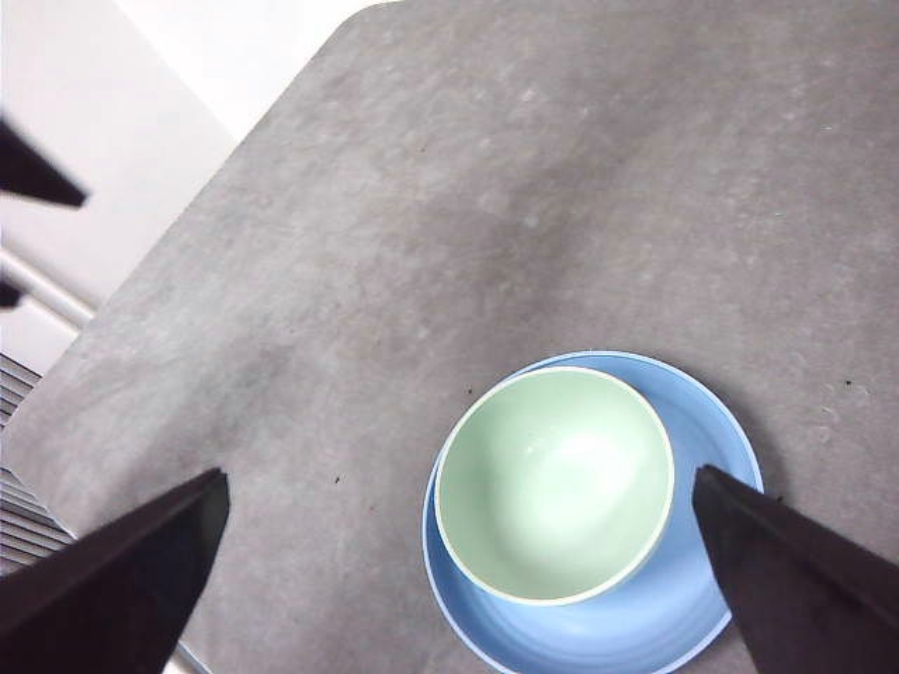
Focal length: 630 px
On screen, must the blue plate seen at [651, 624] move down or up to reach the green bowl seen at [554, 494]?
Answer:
Up
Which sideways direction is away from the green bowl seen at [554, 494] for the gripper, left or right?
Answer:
Left
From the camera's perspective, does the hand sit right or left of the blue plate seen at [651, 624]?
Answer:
Left
